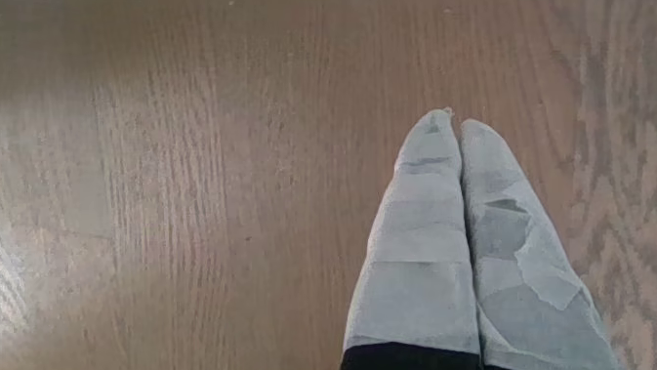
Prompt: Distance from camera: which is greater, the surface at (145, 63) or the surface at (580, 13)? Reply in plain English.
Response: It's the surface at (145, 63).

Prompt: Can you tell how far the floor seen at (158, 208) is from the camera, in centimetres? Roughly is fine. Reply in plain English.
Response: 54 cm or so.

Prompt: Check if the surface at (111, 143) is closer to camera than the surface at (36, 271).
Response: yes

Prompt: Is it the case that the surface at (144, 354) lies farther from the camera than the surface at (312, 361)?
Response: yes

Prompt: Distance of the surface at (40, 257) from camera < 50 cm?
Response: no

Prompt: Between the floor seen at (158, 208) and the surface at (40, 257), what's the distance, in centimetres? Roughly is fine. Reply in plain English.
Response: Approximately 17 cm.

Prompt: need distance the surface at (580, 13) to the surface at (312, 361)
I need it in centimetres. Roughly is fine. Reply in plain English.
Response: Approximately 32 cm.

